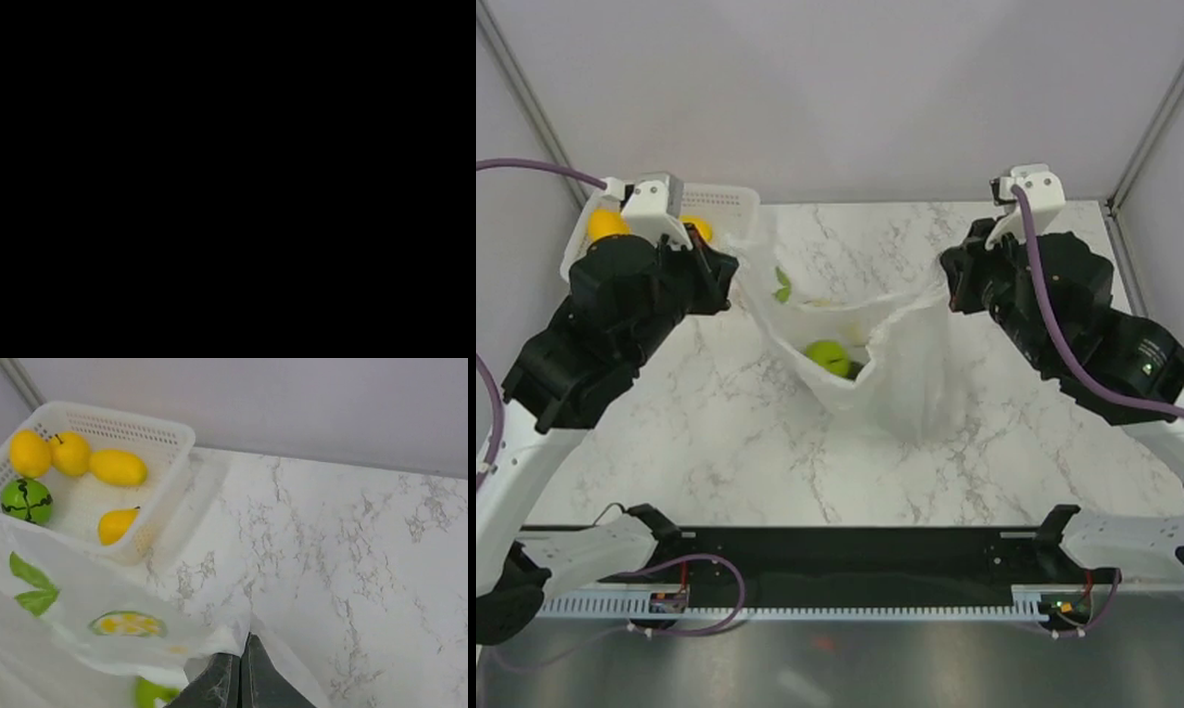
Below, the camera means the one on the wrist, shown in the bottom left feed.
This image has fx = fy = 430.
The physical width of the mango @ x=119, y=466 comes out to six centimetres.
